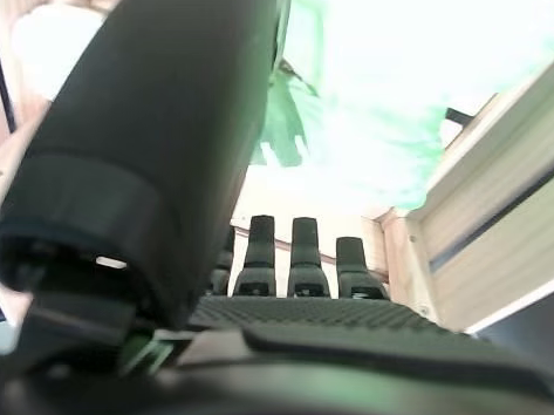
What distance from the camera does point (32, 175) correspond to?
51mm

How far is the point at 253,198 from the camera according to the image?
0.36 m

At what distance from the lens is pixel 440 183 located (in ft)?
1.00

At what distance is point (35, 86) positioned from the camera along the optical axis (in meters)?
0.26

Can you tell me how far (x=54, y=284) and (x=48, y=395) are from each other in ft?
0.05

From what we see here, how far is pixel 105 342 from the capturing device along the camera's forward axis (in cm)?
5.2

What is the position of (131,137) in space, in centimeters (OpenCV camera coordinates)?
(-2.3, -1.1, 5.4)

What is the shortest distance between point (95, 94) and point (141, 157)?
0.52 inches

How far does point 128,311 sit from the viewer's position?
0.06 m

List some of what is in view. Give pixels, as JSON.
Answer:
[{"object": "green-and-white leaves", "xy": [458, 43]}]

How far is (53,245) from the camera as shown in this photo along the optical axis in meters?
0.05

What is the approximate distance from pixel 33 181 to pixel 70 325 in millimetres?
21

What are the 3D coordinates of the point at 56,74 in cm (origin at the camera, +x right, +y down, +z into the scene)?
(-14.7, -8.8, 23.2)

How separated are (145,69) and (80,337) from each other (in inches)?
1.67

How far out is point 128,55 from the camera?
5.9 centimetres
